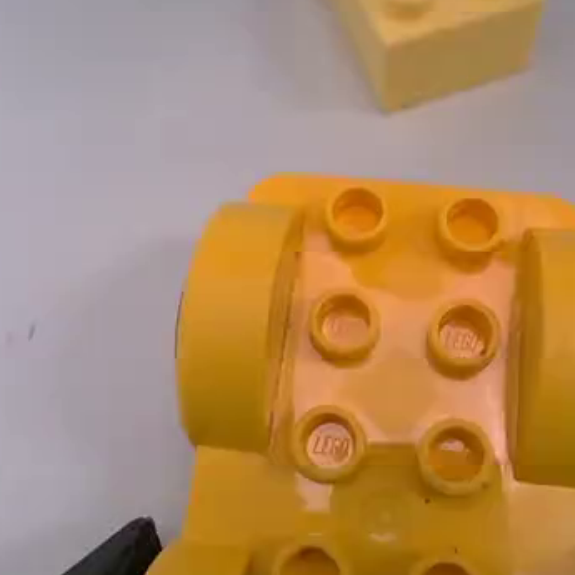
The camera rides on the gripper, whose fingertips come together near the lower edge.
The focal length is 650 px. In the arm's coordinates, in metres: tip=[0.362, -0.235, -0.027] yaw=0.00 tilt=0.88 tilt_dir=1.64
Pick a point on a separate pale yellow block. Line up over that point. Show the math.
Separate pale yellow block: at (429, 10)
Spot straight below the gripper: (366, 547)
Offset right in the picture ≈ 0.013 m
Offset up in the picture ≈ 0.089 m
Picture right, in the arm's axes = (cos(yaw), sin(yaw)) = (cos(0.00), sin(0.00)) = (1.000, 0.000)
Picture up, in the arm's axes = (-sin(yaw), cos(yaw)) = (0.000, 1.000)
Move = offset right × picture right + offset up × picture up = 0.013 × (1.000, 0.000) + 0.089 × (0.000, 1.000) = (0.013, 0.089) m
Target = tip + move = (0.362, -0.235) + (0.013, 0.089) = (0.375, -0.146) m
Distance to move = √(0.013² + 0.089²) = 0.090 m
Already lined up (within 0.02 m)? 0.090 ≥ 0.02, so no
